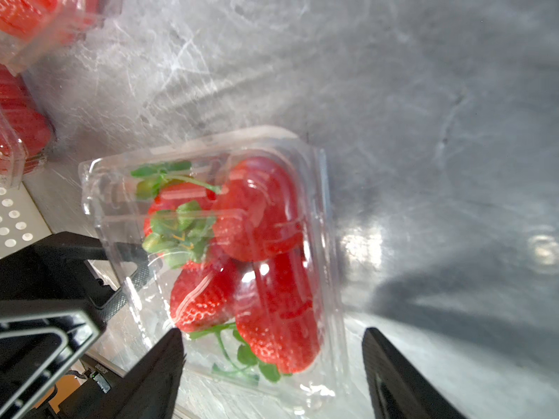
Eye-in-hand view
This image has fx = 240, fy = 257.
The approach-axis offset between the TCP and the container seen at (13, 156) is 4.6 inches.
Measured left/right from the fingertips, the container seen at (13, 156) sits 8.0 inches to the left.
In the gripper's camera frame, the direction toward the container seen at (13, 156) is up.
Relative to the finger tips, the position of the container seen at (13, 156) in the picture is higher.
